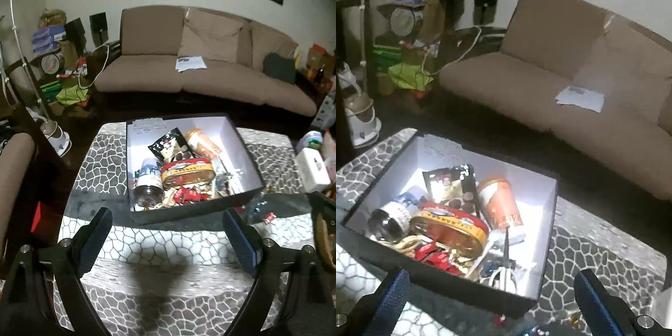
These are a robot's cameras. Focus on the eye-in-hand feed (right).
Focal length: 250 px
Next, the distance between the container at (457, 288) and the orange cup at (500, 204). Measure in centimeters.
Approximately 19.7 centimeters.
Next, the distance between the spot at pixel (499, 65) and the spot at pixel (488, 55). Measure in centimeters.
Approximately 15.8 centimeters.
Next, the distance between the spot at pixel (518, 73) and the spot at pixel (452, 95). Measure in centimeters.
Approximately 37.3 centimeters.
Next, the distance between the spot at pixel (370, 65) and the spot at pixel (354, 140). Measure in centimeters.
Approximately 47.4 centimeters.
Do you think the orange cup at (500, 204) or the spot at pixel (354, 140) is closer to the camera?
Closer: the orange cup at (500, 204)
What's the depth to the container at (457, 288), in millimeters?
344 millimeters, roughly.
